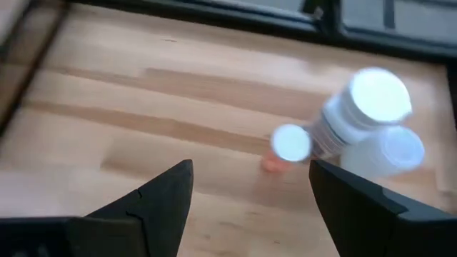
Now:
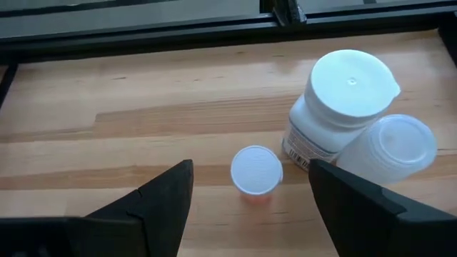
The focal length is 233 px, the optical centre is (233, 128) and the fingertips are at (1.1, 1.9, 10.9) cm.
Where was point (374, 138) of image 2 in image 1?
[381, 142]
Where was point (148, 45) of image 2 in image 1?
[201, 17]
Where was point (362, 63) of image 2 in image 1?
[391, 83]
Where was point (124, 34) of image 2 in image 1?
[183, 1]
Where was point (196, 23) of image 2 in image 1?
[248, 9]
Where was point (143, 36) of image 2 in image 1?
[201, 8]
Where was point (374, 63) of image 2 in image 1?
[399, 86]
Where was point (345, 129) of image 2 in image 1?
[363, 128]
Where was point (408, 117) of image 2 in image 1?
[410, 131]
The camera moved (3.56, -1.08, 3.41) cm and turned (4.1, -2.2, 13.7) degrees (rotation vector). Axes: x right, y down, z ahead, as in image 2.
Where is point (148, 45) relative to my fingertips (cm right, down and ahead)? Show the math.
Same point in image 1: (201, 17)
Lens distortion: small
Corrected for the turn = (201, 17) rotated by (-4.1, 2.2, -13.7) degrees = (188, 46)
Shift in x = 188 - 148 = 40 px
Pixels from centre = 188 - 233 = -45 px
Depth = (focal length * move right - pixels from centre * move ahead) / shift = (233 * 3.56 - (-45) * 3.41) / 40 = (829.48 - (-153.45)) / 40 = 982.93 / 40 = 24.6 cm
Right of the camera = (x - centre x) * depth / focal length = (148 - 233) * 24.6 / 233 = -9.0 cm
Down from the camera = (y - centre y) * depth / focal length = (45 - 128) * 24.6 / 233 = -8.8 cm
From the fingertips = (right, down, depth) - fingertips = (-9.0, -8.8, 24.6) - (1.1, 1.9, 10.9) = (-10.1, -10.7, 13.7) cm
Between the fingers? no
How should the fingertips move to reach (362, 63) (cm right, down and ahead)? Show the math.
Same point in image 1: (391, 83)
Lens distortion: small
Corrected for the turn = (391, 83) rotated by (-4.1, 2.2, -13.7) degrees = (388, 62)
Shift in x = 388 - 362 = 26 px
Pixels from centre = 388 - 233 = 155 px
Depth = (focal length * move right - pixels from centre * move ahead) / shift = (233 * 3.56 - 155 * 3.41) / 26 = (829.48 - 528.55) / 26 = 300.93 / 26 = 11.6 cm
Right of the camera = (x - centre x) * depth / focal length = (362 - 233) * 11.6 / 233 = 6.4 cm
Down from the camera = (y - centre y) * depth / focal length = (63 - 128) * 11.6 / 233 = -3.2 cm
From the fingertips = (right, down, depth) - fingertips = (6.4, -3.2, 11.6) - (1.1, 1.9, 10.9) = (5.3, -5.1, 0.7) cm
Between the fingers? no
